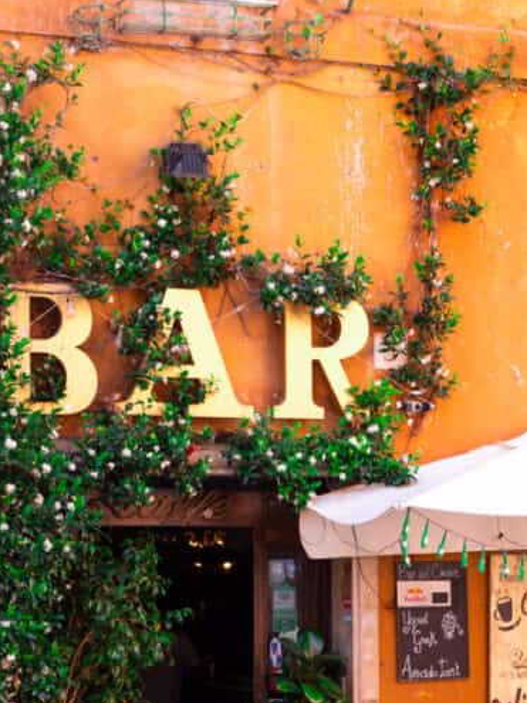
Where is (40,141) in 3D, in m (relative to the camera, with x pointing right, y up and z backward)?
(-1.10, 1.03, -9.61)

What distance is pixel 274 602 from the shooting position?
10.7m

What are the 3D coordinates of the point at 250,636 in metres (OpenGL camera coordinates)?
(-0.09, -1.93, -13.06)

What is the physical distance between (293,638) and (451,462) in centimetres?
137

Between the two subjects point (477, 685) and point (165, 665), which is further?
point (165, 665)

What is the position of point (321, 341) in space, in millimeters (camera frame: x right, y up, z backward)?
(310, 53, -10318)

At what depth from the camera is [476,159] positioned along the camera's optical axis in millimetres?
10746

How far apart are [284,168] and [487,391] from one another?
1666 mm

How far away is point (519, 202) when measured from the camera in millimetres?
10856

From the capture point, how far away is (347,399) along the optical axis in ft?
33.4

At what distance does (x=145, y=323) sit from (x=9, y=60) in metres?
1.49

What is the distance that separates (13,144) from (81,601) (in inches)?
90.5

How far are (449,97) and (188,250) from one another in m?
1.77

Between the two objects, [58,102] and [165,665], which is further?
[165,665]

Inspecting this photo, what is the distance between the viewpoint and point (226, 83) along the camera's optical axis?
406 inches

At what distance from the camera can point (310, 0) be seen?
10564 millimetres

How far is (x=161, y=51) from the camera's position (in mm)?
10208

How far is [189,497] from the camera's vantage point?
33.6ft

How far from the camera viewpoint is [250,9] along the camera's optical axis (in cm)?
1043

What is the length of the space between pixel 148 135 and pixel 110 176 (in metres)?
0.31
